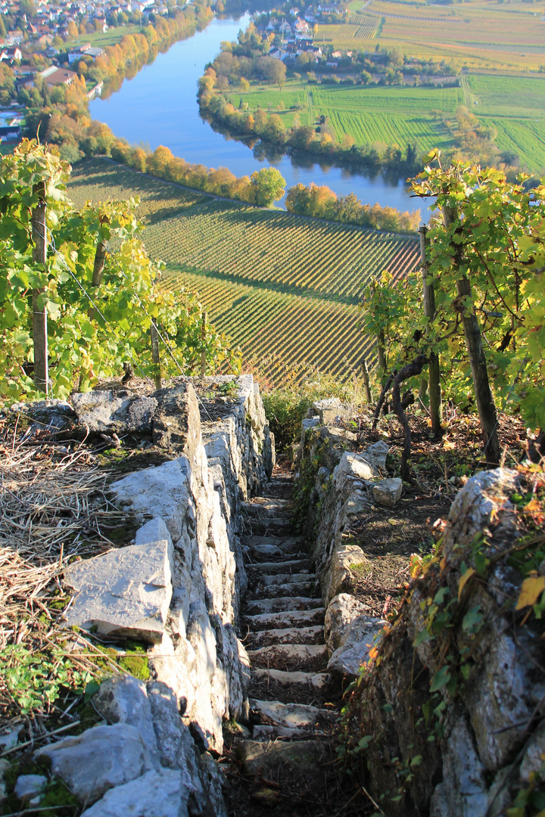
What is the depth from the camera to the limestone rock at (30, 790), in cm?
165.2
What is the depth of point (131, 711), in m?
1.984
